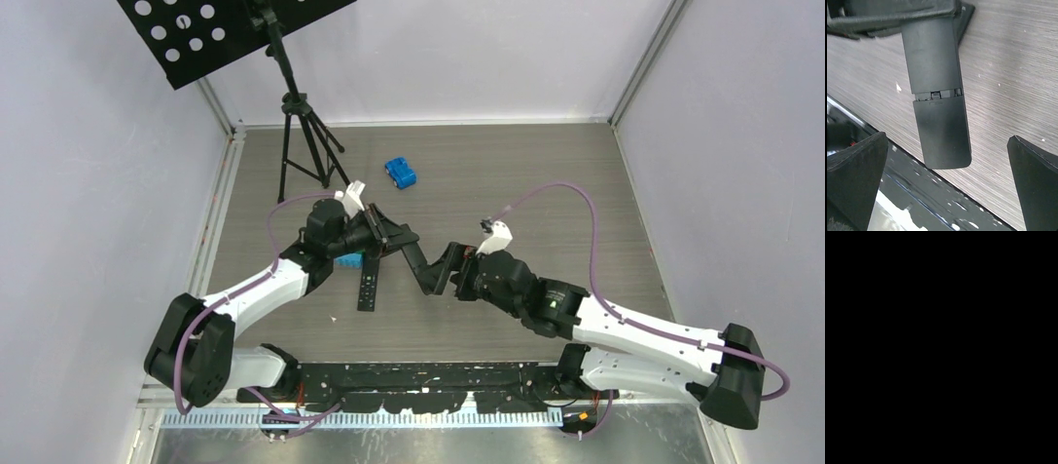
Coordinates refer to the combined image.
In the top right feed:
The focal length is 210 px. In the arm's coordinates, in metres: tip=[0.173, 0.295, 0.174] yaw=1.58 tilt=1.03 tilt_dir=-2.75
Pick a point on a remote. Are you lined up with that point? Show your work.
Remote: pixel (936, 86)
Where the gripper would land if it went straight down: (949, 139)
Error right in the image ~ -0.005 m
Error up in the image ~ 0.038 m
Image right, in the arm's axes = (cos(yaw), sin(yaw)) = (cos(1.58), sin(1.58)) = (-0.009, 1.000)
Image up, in the arm's axes = (-sin(yaw), cos(yaw)) = (-1.000, -0.009)
Move = error right * image right + error up * image up = -0.005 * (-0.009, 1.000) + 0.038 * (-1.000, -0.009) = (-0.038, -0.005) m
Target = tip + move = (0.173, 0.295) + (-0.038, -0.005) = (0.135, 0.290) m
Distance to move = sqrt((-0.038)**2 + (-0.005)**2) = 0.038 m
Lined up (within 0.02 m)? 0.038 >= 0.02, so no
